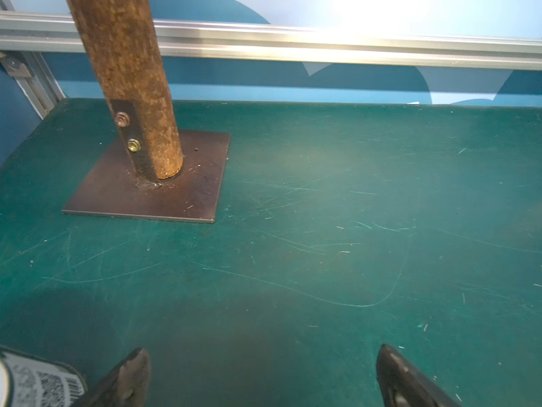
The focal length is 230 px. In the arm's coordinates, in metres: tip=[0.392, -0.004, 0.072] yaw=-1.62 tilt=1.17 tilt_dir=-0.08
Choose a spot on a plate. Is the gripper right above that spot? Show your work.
Plate: at (152, 190)
Spot straight below the gripper: (257, 377)
Error right in the picture ~ -0.107 m
Error up in the picture ~ 0.149 m
Picture right, in the arm's axes = (cos(yaw), sin(yaw)) = (cos(-1.62), sin(-1.62)) = (-0.049, -0.999)
Picture up, in the arm's axes = (-sin(yaw), cos(yaw)) = (0.999, -0.049)
Move = error right * picture right + error up * picture up = -0.107 * (-0.049, -0.999) + 0.149 * (0.999, -0.049) = (0.154, 0.100) m
New position = tip + move = (0.392, -0.004) + (0.154, 0.100) = (0.546, 0.096) m
Distance to move = sqrt(0.154**2 + 0.100**2) = 0.184 m
Lined up (within 0.02 m)? 0.184 >= 0.02, so no
